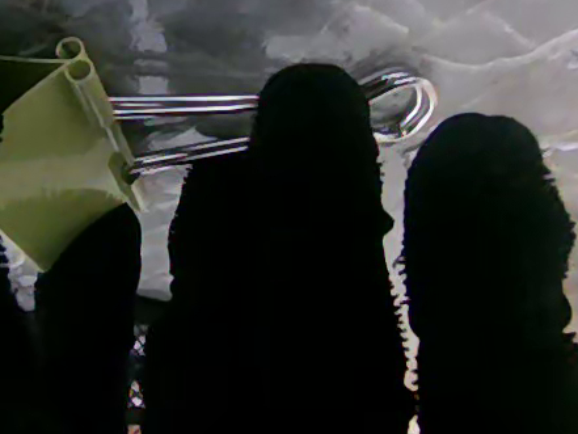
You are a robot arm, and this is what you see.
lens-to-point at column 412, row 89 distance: 12.4 centimetres
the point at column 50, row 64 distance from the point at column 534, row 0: 7.2 centimetres
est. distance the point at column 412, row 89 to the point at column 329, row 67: 2.0 centimetres
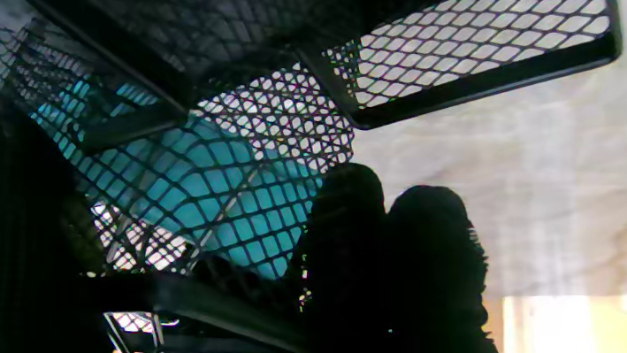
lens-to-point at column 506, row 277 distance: 34.2 centimetres
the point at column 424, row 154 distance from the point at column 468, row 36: 6.7 centimetres
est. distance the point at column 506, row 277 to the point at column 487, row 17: 23.9 centimetres
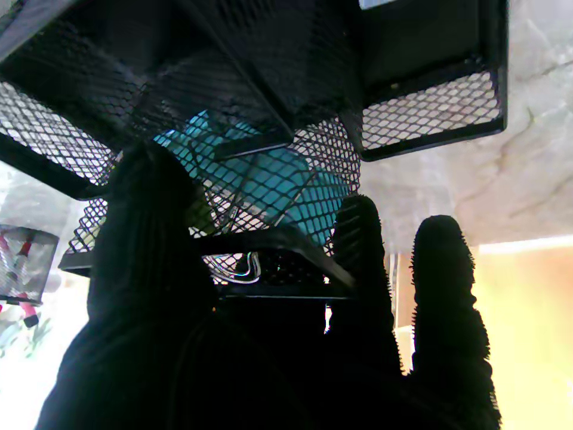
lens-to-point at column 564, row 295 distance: 32.6 centimetres
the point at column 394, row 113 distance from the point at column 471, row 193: 13.2 centimetres
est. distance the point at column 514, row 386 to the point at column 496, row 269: 12.4 centimetres
